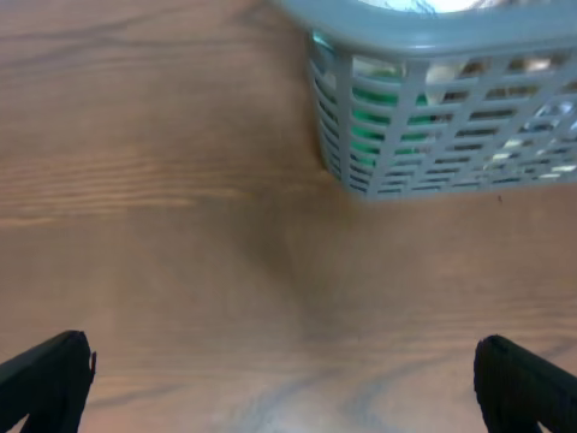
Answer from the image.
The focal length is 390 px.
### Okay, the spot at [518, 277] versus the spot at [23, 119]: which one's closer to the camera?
the spot at [518, 277]

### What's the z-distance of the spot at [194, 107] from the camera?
~464 millimetres

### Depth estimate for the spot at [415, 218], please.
~403 millimetres

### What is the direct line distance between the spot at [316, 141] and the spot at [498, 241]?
~214 millimetres

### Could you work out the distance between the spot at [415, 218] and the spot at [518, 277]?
~111 millimetres

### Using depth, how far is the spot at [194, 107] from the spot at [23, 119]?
~214 millimetres

